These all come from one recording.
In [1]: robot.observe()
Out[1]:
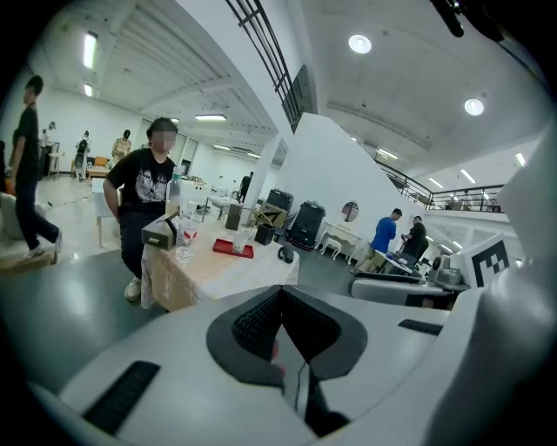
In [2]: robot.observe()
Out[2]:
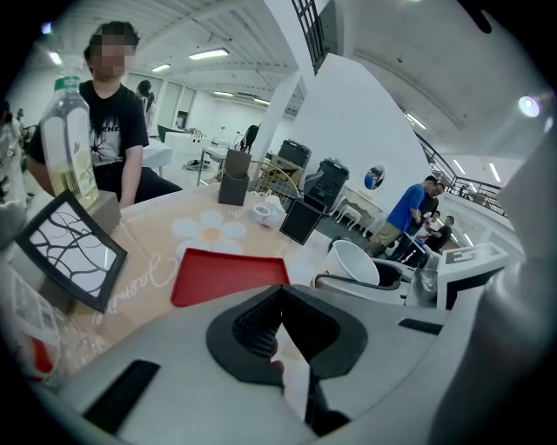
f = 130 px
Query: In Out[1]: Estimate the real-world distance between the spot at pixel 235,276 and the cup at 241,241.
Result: ~17 centimetres.
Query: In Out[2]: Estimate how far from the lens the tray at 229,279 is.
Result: ~21 centimetres.
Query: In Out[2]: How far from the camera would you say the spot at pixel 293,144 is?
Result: ~219 centimetres.
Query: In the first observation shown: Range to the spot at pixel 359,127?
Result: ~368 centimetres.
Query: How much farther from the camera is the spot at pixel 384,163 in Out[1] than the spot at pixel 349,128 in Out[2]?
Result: 173 centimetres.
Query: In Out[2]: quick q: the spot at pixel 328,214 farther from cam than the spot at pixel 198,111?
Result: No.
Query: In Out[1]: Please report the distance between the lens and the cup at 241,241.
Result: ~58 centimetres.
